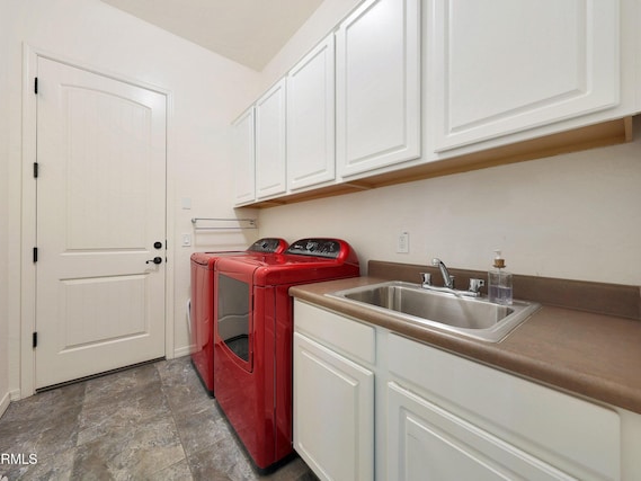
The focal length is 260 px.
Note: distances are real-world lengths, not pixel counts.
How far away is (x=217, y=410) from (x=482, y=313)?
1.61m

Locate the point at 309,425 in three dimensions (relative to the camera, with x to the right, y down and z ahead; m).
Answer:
(-0.05, 0.79, 1.12)

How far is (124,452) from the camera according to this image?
1291 mm

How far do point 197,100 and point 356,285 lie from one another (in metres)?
2.34

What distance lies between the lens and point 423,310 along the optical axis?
124 cm

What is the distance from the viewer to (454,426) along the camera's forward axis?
2.16 feet

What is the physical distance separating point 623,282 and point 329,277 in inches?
43.0

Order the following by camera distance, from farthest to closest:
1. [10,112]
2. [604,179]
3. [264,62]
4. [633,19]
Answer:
[264,62]
[10,112]
[604,179]
[633,19]

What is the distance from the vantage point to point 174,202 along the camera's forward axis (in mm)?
2305

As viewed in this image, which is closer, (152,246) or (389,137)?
(389,137)

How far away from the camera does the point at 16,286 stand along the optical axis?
1689 millimetres

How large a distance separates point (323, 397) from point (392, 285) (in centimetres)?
61

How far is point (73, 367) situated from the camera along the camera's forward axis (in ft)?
6.17

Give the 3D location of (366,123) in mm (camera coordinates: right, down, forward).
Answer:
(218, -557, 1245)

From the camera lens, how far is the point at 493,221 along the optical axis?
1.13 metres

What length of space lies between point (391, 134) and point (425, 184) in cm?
36

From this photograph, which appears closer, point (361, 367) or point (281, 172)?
point (361, 367)

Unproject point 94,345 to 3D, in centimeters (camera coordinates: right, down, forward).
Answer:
(-174, 80, 197)

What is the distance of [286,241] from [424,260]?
1.29m

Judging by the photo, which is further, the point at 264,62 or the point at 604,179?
the point at 264,62

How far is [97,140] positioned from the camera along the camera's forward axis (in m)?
1.98

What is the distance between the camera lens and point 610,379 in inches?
18.2

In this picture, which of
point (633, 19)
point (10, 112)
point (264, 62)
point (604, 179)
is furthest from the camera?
point (264, 62)
